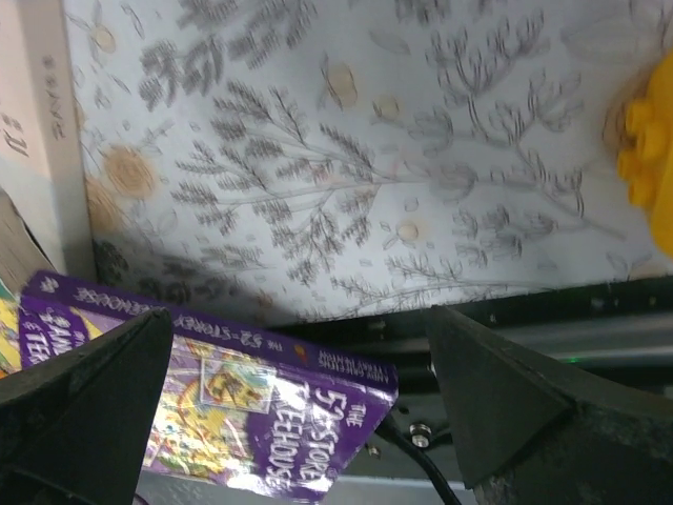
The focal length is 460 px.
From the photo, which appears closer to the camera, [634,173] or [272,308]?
[634,173]

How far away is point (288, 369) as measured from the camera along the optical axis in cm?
23.2

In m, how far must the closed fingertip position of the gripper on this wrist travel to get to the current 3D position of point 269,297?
0.106

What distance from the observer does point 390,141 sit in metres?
0.177

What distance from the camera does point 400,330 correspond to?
0.249 m

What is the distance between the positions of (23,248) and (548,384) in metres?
0.265

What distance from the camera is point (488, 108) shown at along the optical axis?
0.526 ft

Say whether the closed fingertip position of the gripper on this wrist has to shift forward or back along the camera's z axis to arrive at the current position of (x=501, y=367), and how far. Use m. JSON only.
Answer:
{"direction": "back", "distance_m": 0.052}

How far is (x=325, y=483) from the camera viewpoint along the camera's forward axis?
11.64 inches

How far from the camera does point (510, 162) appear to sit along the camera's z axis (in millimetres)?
171

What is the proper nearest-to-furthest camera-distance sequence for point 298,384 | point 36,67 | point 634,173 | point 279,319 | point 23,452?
point 23,452 → point 634,173 → point 36,67 → point 298,384 → point 279,319

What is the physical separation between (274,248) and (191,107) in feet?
0.253

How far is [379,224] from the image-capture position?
0.202 meters

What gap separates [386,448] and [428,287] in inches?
5.76

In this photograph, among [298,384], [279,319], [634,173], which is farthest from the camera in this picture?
[279,319]

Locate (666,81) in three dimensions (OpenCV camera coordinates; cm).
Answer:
(9.2, -4.8, 13.4)

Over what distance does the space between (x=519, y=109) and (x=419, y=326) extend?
12.3cm

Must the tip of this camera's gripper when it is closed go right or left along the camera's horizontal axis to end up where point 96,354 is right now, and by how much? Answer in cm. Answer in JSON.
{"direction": "left", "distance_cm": 4.0}

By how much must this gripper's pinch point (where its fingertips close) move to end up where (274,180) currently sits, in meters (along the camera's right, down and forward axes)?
(-0.015, -0.052, 0.052)

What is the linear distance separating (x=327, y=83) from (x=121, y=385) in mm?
123

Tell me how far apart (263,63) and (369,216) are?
76 mm

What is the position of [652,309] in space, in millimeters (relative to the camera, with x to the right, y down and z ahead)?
(135, 25, 204)

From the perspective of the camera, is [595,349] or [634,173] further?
[595,349]

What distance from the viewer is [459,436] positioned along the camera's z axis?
124mm

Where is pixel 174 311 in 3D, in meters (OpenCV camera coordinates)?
(-0.083, 0.030, 0.227)

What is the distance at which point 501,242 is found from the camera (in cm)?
19.2
